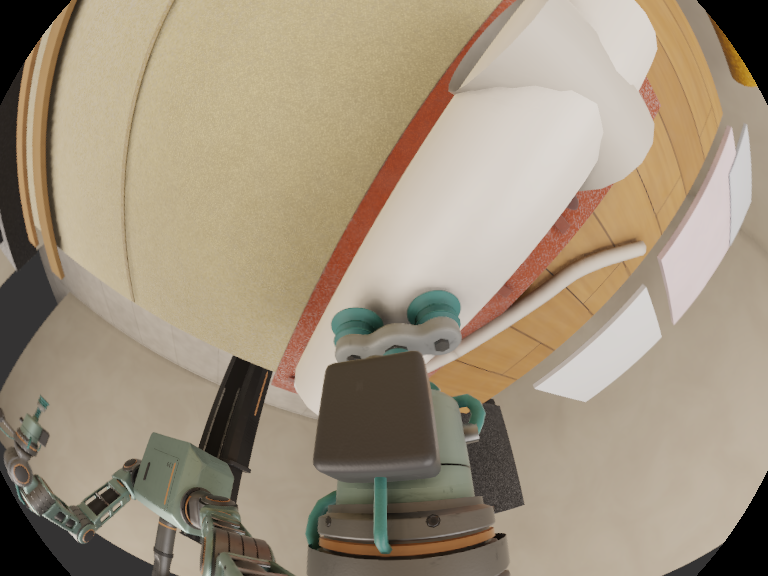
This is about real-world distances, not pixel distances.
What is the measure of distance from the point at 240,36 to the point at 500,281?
1.213ft

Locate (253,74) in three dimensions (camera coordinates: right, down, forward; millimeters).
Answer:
(-148, -242, 192)

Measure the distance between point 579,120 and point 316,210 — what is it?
28.7 centimetres

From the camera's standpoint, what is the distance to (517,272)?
363 mm

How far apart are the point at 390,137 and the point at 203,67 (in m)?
0.26

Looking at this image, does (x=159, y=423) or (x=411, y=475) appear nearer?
(x=411, y=475)

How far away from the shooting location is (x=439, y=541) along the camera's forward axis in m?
0.04

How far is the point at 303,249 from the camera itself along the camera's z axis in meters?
0.34

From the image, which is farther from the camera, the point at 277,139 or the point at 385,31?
the point at 277,139

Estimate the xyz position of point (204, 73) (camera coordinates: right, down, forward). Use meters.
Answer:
(-0.218, -0.260, 0.176)

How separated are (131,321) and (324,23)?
2.66 metres

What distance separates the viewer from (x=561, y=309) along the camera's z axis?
1.417 ft

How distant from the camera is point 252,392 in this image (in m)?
0.85

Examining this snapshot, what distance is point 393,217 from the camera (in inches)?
5.88

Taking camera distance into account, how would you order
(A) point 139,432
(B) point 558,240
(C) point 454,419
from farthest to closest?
(A) point 139,432 → (B) point 558,240 → (C) point 454,419

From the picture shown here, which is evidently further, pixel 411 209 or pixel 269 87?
pixel 269 87

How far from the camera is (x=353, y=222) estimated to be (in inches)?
12.34

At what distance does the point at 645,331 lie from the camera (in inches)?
18.79

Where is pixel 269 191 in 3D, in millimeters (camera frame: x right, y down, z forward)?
(-144, -121, 284)

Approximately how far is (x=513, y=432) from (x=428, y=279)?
1.96 m

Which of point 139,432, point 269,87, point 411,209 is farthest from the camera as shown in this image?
point 139,432

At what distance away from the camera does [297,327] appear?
0.43 m

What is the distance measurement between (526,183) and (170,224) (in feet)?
1.48
